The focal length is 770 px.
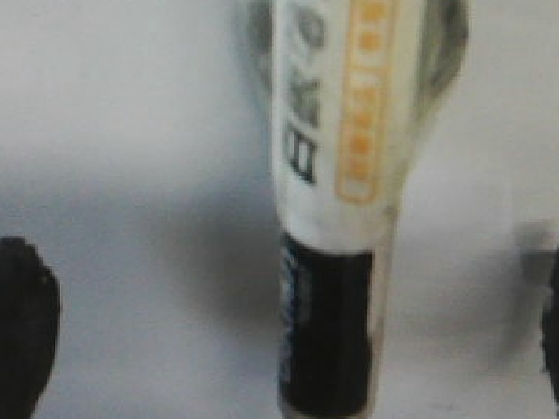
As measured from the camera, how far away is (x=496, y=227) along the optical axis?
0.126m

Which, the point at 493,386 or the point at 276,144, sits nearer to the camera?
the point at 276,144

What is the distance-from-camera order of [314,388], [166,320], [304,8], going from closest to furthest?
[304,8], [314,388], [166,320]

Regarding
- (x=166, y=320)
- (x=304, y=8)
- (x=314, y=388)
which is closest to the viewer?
(x=304, y=8)

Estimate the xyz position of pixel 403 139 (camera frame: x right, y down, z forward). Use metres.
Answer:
(0.015, -0.008, 0.092)

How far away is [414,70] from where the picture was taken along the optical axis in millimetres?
89

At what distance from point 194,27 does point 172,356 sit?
69 millimetres

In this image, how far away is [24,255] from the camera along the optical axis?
0.352ft

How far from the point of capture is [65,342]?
0.152 metres

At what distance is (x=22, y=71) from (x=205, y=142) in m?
0.030

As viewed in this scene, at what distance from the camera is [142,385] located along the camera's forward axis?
0.158 meters

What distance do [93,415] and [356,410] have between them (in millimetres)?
72

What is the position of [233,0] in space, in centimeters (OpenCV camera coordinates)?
(-0.7, -3.0, 10.7)

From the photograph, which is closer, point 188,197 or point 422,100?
point 422,100

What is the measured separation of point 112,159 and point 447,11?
0.059 metres

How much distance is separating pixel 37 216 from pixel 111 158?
0.020 m

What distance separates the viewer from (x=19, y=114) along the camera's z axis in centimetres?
12.4

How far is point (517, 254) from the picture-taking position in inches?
5.06

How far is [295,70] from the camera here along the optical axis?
3.47 inches

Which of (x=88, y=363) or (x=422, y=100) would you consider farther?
(x=88, y=363)

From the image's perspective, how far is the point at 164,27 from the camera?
0.365ft

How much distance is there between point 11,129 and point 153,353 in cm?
5.2

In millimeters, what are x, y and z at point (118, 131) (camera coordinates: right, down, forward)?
(-26, -12, 123)
